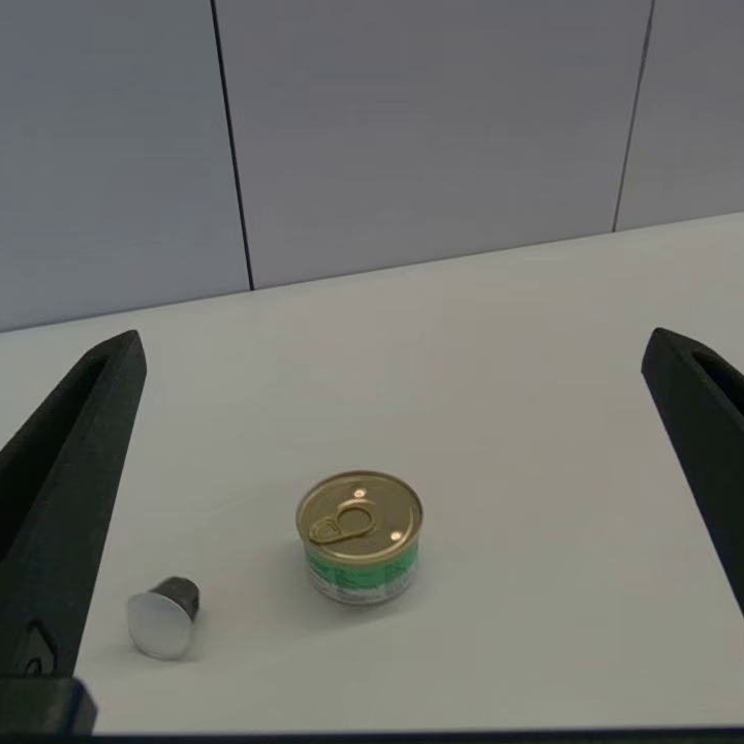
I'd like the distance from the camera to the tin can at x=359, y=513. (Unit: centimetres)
Depth: 35.6 cm.
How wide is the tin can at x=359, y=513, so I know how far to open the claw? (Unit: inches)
I'd say 2.4 in.
